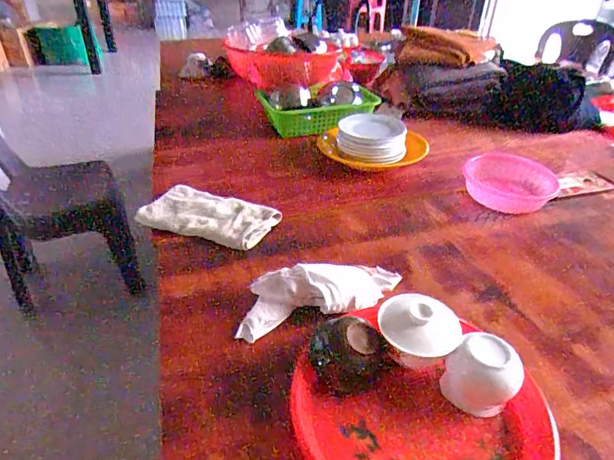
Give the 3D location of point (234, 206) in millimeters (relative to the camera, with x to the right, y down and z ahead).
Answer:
(-133, -43, 763)

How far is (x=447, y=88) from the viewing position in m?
1.191

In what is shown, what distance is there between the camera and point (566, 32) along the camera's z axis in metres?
2.092

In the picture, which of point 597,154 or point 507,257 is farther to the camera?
point 597,154

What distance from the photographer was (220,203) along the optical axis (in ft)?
2.487

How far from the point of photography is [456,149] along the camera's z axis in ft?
3.280

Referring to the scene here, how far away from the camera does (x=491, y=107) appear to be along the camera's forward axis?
1.155 m

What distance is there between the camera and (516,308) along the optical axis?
0.570 meters

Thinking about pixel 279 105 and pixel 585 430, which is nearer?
pixel 585 430

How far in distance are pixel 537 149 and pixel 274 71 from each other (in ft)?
2.346

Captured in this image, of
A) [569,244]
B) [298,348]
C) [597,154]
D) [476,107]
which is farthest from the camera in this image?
[476,107]

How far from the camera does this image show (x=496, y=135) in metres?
1.109

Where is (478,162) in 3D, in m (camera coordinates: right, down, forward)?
(0.350, -0.138, 0.842)

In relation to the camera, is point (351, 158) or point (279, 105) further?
point (279, 105)

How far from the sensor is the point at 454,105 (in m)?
1.191

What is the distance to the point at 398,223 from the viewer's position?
72.9cm

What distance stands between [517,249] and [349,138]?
0.404 metres

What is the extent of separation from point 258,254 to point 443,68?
2.849 feet

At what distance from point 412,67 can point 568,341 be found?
3.164ft

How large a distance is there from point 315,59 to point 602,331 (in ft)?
3.084

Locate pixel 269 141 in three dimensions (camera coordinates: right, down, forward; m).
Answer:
(-0.095, -0.226, 1.059)

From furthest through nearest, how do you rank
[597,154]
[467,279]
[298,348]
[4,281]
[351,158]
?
[4,281], [597,154], [351,158], [467,279], [298,348]

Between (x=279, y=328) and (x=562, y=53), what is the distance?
2.262 meters
